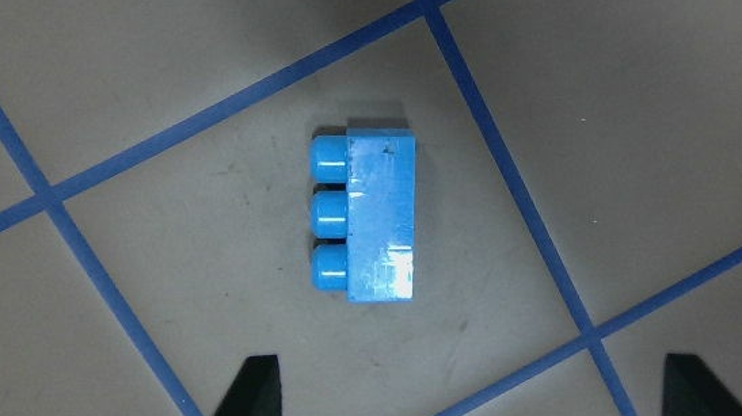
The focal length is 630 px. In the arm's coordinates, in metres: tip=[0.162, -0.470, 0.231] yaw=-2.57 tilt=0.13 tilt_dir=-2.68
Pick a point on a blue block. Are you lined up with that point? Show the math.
Blue block: pixel (371, 213)
Where the gripper would land: (409, 203)
Offset right in the picture ≈ -0.022 m
Offset up in the picture ≈ -0.004 m
Picture right, in the arm's axes = (cos(yaw), sin(yaw)) = (cos(-2.57), sin(-2.57)) = (-0.841, -0.541)
Picture up, in the arm's axes = (-sin(yaw), cos(yaw)) = (0.541, -0.841)
Move = offset right * picture right + offset up * picture up = -0.022 * (-0.841, -0.541) + (-0.004) * (0.541, -0.841) = (0.016, 0.015) m
Goal = tip + move = (0.162, -0.470) + (0.016, 0.015) = (0.178, -0.455) m
Length of the move = sqrt(0.016^2 + 0.015^2) = 0.022 m
Lined up (within 0.02 m)? 0.022 >= 0.02, so no
